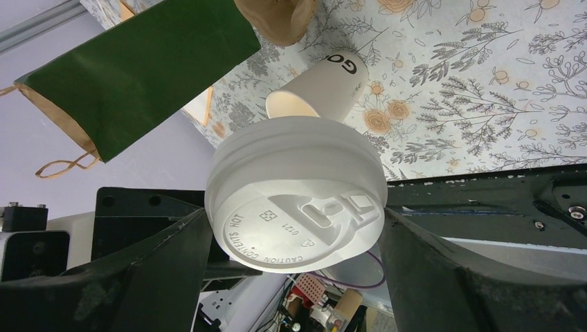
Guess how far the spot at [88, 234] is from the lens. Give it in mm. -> The depth of the spot at [88, 234] is 215 mm.
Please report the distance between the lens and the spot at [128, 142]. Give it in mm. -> The spot at [128, 142] has a depth from the camera of 343 mm.
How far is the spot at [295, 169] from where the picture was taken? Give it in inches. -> The range from the camera to the spot at [295, 169] is 4.3 in.
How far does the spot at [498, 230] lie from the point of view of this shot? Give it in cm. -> Seen from the camera, the spot at [498, 230] lies at a depth of 40.8 cm.
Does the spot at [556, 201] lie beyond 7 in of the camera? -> yes
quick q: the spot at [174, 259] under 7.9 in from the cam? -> yes
